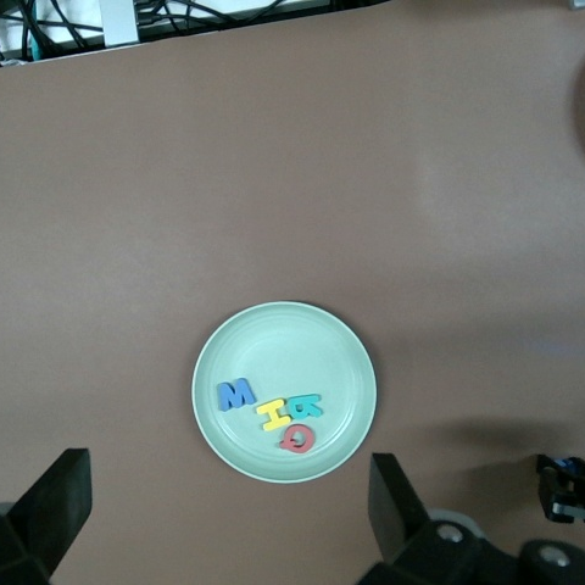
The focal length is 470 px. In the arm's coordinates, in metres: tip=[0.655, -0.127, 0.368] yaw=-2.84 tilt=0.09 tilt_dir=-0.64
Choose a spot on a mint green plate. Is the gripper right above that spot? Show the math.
Mint green plate: at (290, 347)
Going straight down, the gripper lands at: (271, 349)
Error right in the image ≈ 0.022 m
Error up in the image ≈ 0.001 m
Image right, in the arm's axes = (cos(yaw), sin(yaw)) = (cos(-2.84), sin(-2.84)) = (-0.955, -0.297)
Image up, in the arm's axes = (-sin(yaw), cos(yaw)) = (0.297, -0.955)
Move = error right × image right + error up × image up = 0.022 × (-0.955, -0.297) + 0.001 × (0.297, -0.955) = (-0.021, -0.007) m
Target = tip + move = (0.655, -0.127) + (-0.021, -0.007) = (0.634, -0.134) m
Length of the move = √((-0.021)² + (-0.007)²) = 0.022 m
Lined up (within 0.02 m)? 0.022 ≥ 0.02, so no
